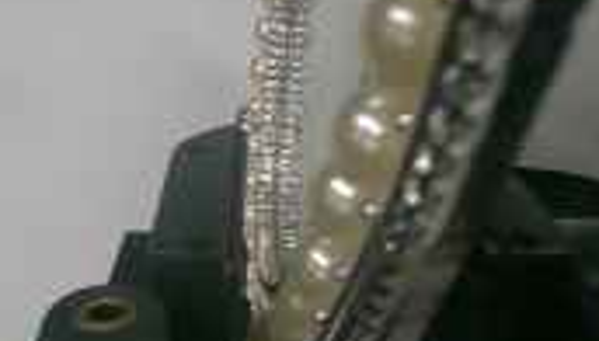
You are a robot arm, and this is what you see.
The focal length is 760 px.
Q: Say the depth of the point at (538, 172). Use m. A rough figure will do.
A: ~0.16 metres.
Q: Give the depth of the point at (161, 1) relative to the camera. Use m. A rough figure will do.
A: ~0.22 metres.
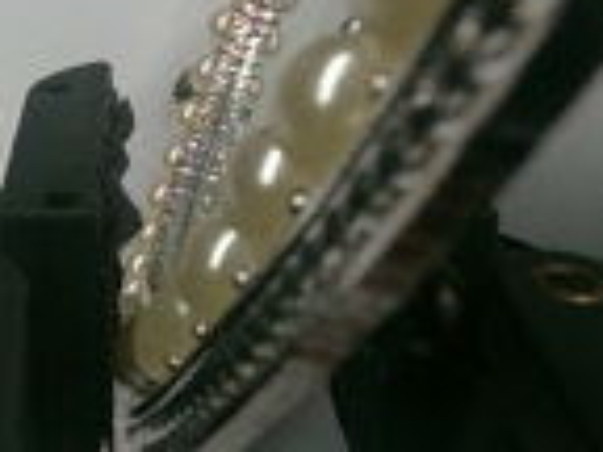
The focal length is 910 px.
Q: Say the depth of the point at (466, 336). Use m. A rough figure will do.
A: ~0.09 metres.
Q: Give the depth of the point at (85, 6) relative to the camera. Use m. A rough figure will do.
A: ~0.19 metres.
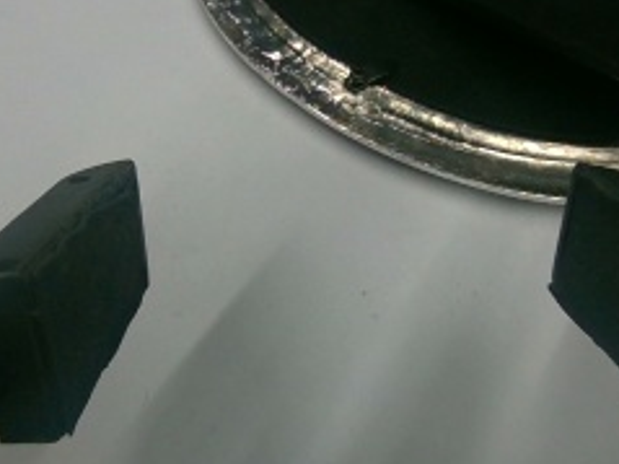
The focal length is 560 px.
Q: Say the depth of the point at (410, 278). Use m. A rough figure will do.
A: ~0.13 metres.
Q: Give the depth of the point at (384, 76) relative to the camera. Use m. A rough figure will do.
A: ~0.15 metres.
